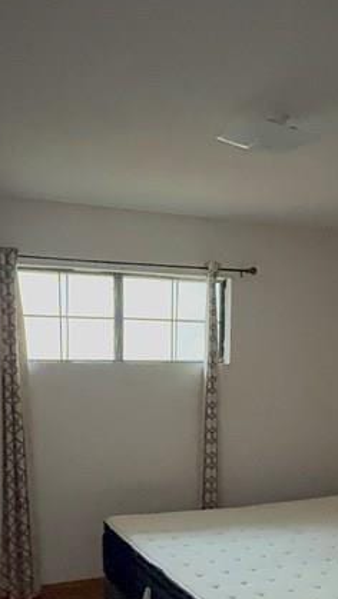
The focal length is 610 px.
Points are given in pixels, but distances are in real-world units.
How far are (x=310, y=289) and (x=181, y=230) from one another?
1.09 meters

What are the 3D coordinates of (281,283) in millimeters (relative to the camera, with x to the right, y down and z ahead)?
(818, -72, 4566)

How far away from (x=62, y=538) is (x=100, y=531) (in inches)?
10.5

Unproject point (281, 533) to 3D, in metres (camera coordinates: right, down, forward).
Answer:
(0.63, 1.32, 3.20)

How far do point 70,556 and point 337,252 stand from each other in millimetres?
2949

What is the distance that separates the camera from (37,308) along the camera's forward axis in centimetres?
404

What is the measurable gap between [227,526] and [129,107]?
7.13 feet

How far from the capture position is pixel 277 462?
4398mm

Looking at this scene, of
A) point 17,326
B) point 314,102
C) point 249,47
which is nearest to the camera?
point 249,47

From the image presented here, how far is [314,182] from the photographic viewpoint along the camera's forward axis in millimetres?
3371

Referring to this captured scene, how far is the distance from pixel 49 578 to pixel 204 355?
1.82 metres

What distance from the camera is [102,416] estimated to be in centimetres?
396

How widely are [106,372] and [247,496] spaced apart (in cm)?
139

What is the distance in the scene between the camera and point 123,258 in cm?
412

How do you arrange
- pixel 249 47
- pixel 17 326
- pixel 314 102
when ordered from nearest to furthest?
pixel 249 47, pixel 314 102, pixel 17 326

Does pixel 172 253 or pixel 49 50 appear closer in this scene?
pixel 49 50

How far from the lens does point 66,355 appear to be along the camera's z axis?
159 inches

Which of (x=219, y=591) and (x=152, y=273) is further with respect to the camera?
(x=152, y=273)

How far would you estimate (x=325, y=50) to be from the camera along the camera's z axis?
2.02 meters

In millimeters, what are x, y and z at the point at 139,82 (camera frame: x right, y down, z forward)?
(-87, -659, 2255)

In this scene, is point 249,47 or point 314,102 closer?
point 249,47

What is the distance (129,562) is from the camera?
2.95 meters

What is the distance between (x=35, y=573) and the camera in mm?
3572
